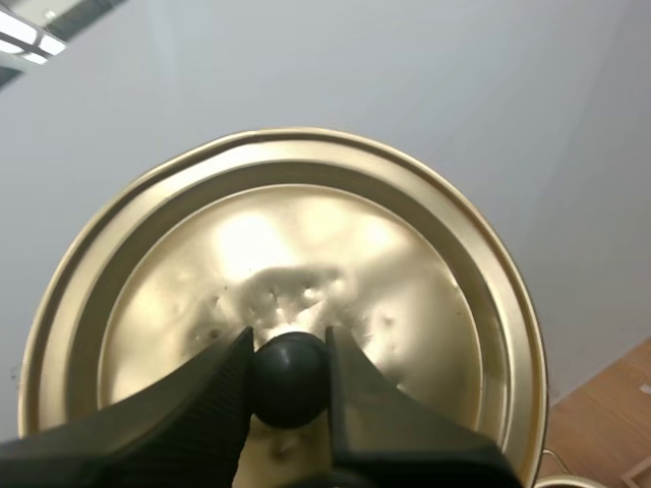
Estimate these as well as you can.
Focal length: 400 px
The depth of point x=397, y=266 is 6.2 inches.
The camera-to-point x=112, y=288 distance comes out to 5.9 inches.
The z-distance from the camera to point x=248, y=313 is 5.9 inches.
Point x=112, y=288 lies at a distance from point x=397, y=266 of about 4.3 inches.
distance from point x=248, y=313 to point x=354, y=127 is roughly 14.0 inches
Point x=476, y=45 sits 18.0 inches from the camera.
